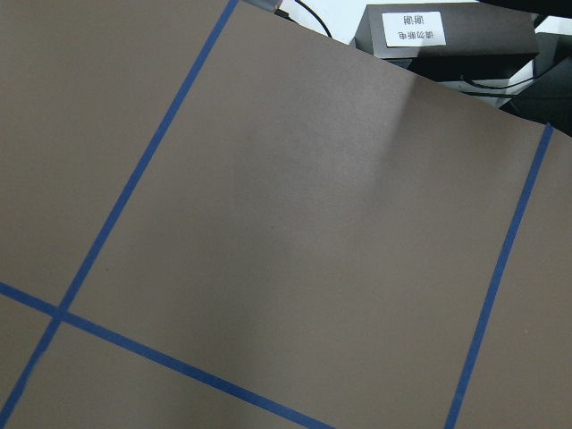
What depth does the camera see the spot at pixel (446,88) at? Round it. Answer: about 0.48 metres
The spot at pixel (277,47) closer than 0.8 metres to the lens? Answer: yes
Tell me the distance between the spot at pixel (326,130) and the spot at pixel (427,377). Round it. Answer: about 0.28 metres
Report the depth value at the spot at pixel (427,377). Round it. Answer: about 0.42 metres
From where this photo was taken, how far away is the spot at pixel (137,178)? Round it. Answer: about 0.44 metres
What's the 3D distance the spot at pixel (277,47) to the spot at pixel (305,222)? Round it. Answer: about 0.21 metres
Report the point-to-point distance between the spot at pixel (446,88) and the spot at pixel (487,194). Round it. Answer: about 0.13 metres
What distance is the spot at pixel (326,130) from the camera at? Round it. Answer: about 0.46 metres
